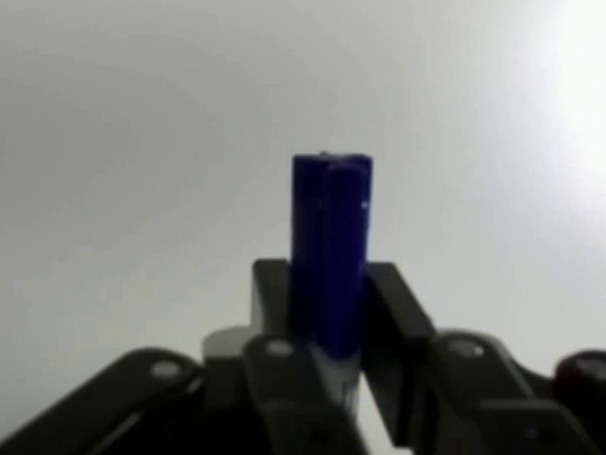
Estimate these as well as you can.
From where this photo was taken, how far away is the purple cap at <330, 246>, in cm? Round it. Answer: It's 15 centimeters away.
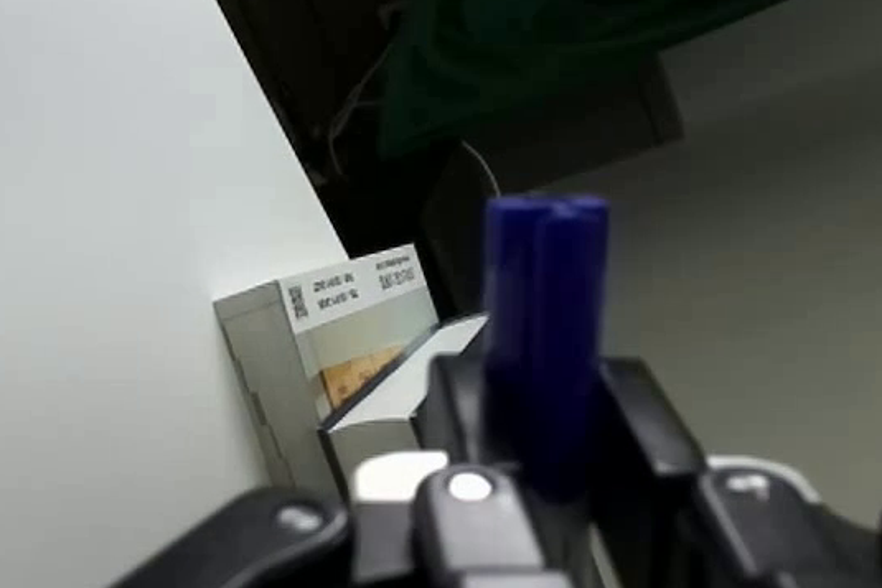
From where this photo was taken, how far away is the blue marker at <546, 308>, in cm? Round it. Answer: It's 15 centimeters away.
